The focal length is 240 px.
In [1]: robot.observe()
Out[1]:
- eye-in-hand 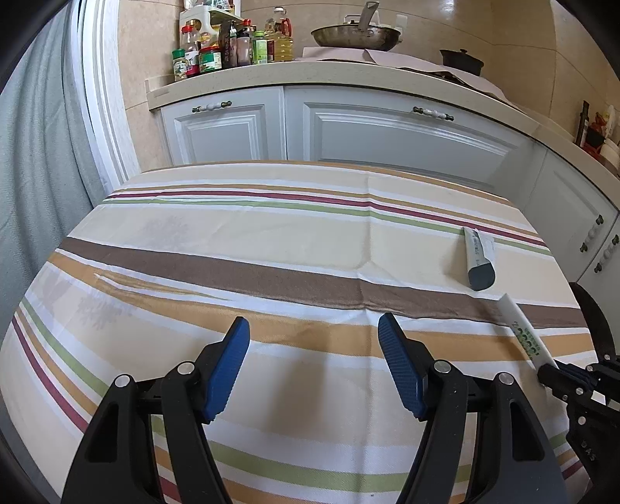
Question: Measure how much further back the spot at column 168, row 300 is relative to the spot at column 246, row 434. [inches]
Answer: 2.5

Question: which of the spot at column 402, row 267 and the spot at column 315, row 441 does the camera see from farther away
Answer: spot at column 402, row 267

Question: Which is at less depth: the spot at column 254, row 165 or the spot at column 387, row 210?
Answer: spot at column 387, row 210

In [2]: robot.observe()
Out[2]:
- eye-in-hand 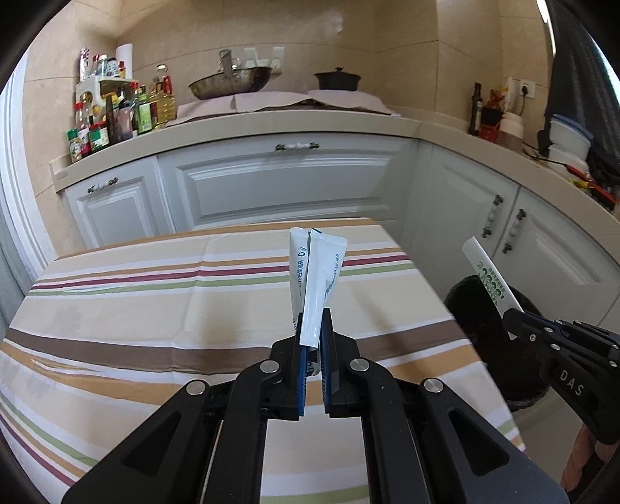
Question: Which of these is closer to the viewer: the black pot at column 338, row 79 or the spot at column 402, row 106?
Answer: black pot at column 338, row 79

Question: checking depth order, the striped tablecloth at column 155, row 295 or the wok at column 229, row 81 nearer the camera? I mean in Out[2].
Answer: striped tablecloth

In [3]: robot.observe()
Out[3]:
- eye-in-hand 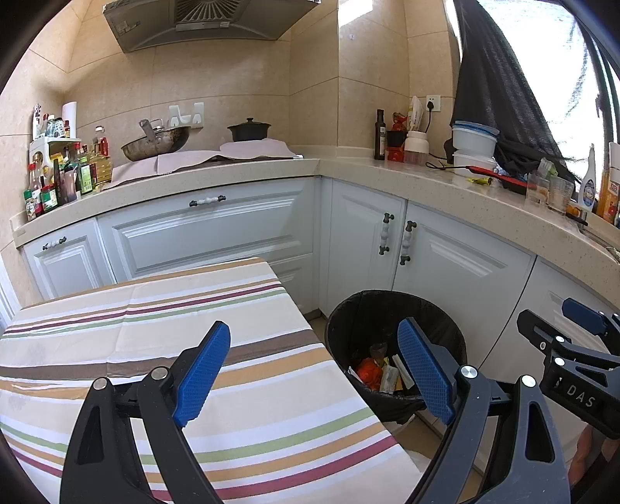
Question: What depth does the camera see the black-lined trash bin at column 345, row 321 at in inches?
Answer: 18.9

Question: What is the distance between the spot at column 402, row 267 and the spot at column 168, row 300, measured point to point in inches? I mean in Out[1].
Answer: 7.9

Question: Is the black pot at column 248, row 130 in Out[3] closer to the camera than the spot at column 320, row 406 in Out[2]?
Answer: No.

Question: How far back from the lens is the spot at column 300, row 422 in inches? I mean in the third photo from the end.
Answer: 4.4

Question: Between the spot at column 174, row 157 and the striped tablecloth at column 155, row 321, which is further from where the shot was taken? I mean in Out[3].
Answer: spot at column 174, row 157

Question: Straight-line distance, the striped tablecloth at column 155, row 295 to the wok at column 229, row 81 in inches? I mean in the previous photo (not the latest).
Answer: 27.4

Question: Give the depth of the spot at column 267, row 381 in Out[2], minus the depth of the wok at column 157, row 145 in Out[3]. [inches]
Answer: -23.5

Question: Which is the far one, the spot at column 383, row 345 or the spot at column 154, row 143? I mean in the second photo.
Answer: spot at column 154, row 143

